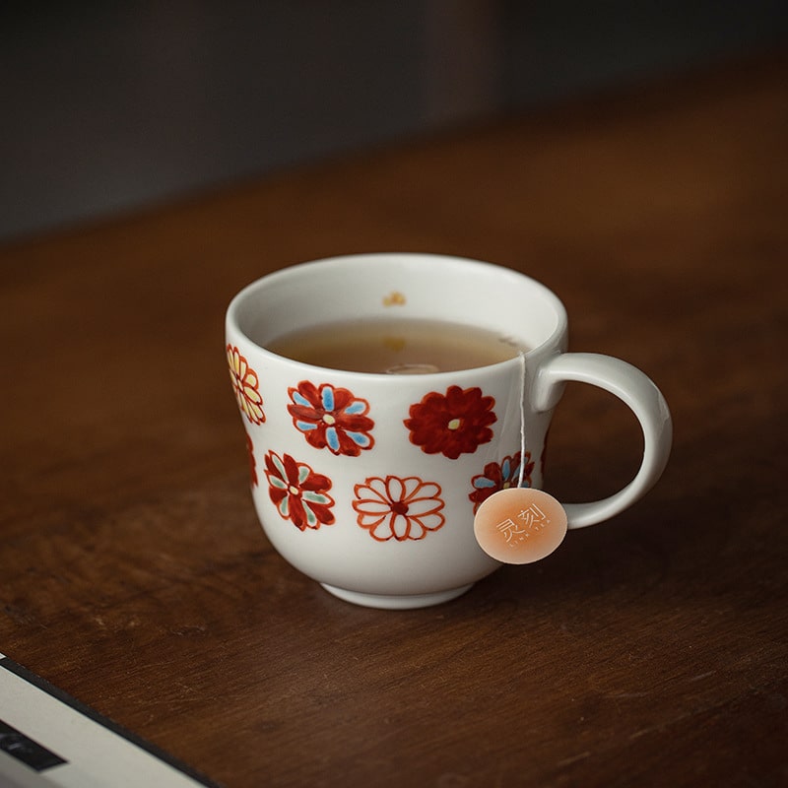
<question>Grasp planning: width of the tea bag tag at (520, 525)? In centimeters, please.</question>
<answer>2.4 centimeters</answer>
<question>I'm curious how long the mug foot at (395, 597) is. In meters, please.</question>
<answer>0.040 meters</answer>
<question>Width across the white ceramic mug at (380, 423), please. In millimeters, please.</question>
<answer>105 millimeters</answer>
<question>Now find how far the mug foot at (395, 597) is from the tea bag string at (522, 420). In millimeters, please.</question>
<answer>61 millimeters</answer>
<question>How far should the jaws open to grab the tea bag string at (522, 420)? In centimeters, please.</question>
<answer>0.1 centimeters</answer>
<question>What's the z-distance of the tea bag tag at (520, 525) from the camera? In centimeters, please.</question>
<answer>47.6 centimeters</answer>
